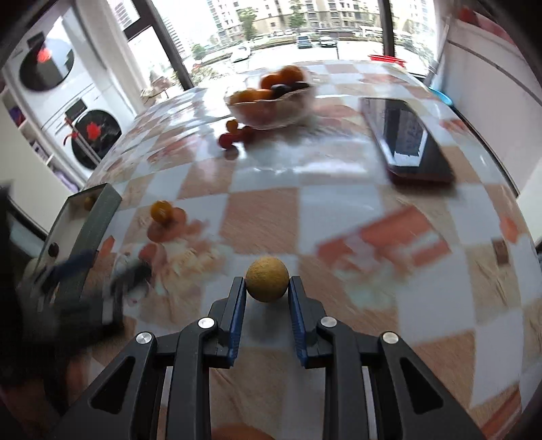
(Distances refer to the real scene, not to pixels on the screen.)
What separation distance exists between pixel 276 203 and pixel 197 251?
0.076 m

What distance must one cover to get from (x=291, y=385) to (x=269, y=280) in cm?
6.6

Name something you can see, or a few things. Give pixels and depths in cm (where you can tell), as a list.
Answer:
- checkered tablecloth (338, 210): 15.0 cm
- small round yellow fruit (267, 283): 10.7 cm
- tray (98, 216): 21.0 cm
- phone (410, 142): 15.8 cm
- glass bowl (271, 108)

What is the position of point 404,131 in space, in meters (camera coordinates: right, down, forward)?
(0.150, -0.107, 0.168)

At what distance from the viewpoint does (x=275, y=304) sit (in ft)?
0.415

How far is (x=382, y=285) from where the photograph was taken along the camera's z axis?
0.113 metres

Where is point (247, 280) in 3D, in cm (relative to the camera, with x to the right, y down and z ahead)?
(-1.0, 2.7, 11.3)

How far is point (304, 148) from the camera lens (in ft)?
0.650

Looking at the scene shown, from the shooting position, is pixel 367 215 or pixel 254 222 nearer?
pixel 367 215

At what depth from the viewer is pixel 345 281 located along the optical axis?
12.2cm

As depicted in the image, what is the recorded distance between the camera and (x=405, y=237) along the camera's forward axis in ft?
0.406

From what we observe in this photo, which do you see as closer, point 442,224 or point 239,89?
point 442,224

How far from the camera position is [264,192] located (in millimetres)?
179

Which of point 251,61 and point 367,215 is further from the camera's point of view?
point 251,61

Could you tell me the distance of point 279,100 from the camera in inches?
7.15

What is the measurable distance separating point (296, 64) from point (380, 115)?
1.069ft

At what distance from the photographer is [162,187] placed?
9.06 inches

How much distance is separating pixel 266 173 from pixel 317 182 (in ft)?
0.165
